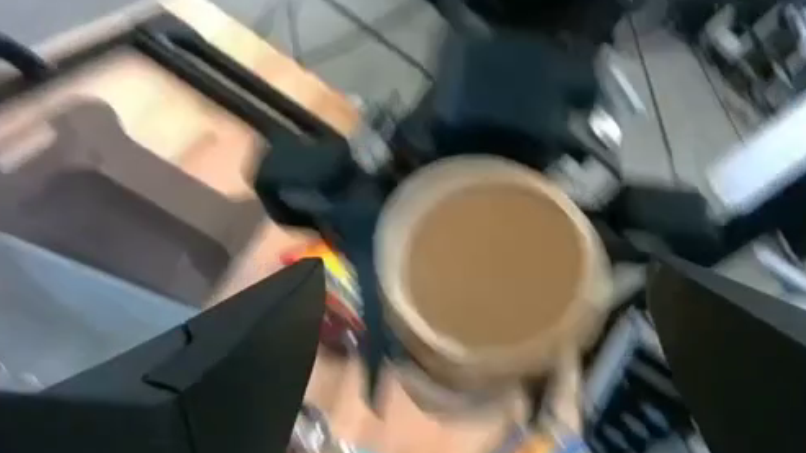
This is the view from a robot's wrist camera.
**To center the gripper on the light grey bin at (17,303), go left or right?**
Left.

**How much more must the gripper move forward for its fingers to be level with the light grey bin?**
Approximately 24.4 cm.

